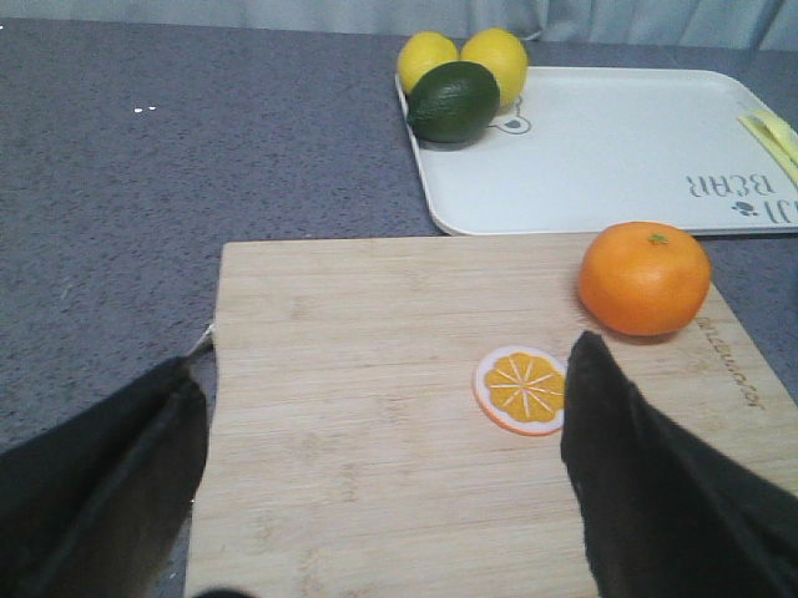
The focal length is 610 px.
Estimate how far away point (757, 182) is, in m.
0.536
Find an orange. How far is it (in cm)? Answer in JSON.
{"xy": [644, 273], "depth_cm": 35.5}
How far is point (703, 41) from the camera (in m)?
0.766
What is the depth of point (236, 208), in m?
0.453
